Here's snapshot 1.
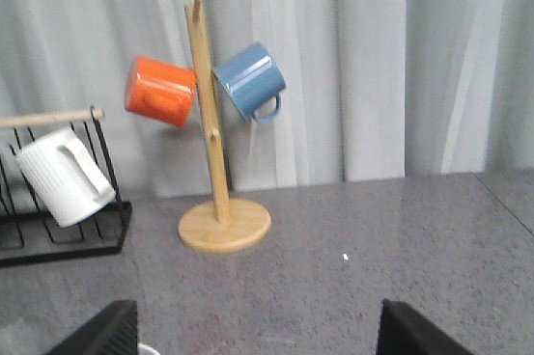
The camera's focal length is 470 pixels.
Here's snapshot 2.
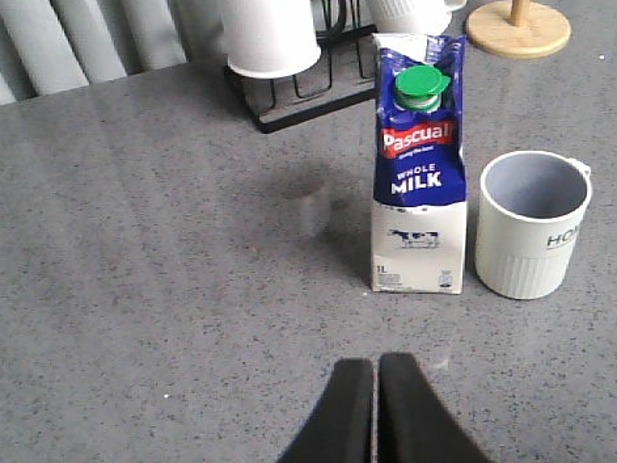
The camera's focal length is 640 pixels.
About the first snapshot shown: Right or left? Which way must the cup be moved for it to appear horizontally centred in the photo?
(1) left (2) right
(2) right
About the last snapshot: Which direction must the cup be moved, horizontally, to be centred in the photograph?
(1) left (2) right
(1) left
